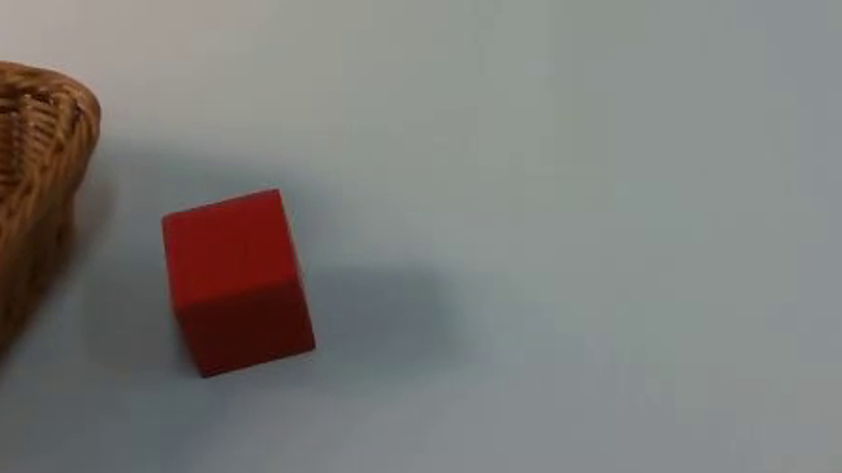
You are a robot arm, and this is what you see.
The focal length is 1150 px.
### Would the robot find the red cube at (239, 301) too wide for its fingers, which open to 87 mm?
no

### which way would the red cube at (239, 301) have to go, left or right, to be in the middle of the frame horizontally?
right

